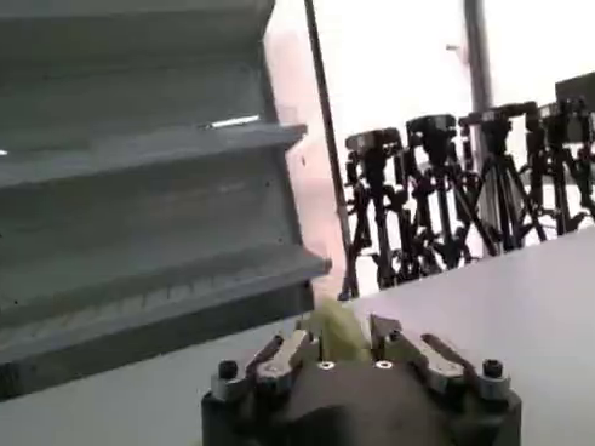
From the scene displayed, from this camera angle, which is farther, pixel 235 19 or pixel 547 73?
pixel 547 73

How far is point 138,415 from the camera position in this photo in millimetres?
376

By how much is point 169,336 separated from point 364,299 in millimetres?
889

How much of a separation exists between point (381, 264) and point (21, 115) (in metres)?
1.123

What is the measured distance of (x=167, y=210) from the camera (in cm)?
127.4

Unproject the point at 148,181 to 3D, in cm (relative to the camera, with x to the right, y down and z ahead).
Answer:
(-45.3, -12.7, 125.5)

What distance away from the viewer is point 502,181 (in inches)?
55.48

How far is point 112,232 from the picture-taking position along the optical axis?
1.233 metres

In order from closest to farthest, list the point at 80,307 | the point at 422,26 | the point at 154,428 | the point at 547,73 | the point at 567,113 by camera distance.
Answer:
the point at 154,428 < the point at 80,307 < the point at 567,113 < the point at 422,26 < the point at 547,73

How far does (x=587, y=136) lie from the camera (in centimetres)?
131.6

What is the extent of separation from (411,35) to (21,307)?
1751 mm

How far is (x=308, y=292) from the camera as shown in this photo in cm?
137.9

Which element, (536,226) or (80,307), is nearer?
(80,307)

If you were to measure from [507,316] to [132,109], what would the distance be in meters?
1.199

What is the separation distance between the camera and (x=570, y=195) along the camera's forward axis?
1.481m

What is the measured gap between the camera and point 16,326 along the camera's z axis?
99.7cm

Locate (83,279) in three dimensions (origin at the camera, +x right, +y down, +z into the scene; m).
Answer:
(-0.632, 0.167, 1.218)

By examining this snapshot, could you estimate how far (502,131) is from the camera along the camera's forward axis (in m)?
1.398

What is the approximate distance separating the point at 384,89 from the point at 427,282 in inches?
52.09

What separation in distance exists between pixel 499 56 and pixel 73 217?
75.45 inches

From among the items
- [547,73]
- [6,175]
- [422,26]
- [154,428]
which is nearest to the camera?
[154,428]

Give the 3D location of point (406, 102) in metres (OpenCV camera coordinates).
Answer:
(0.483, -0.532, 1.742)

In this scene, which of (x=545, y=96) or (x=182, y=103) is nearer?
(x=182, y=103)
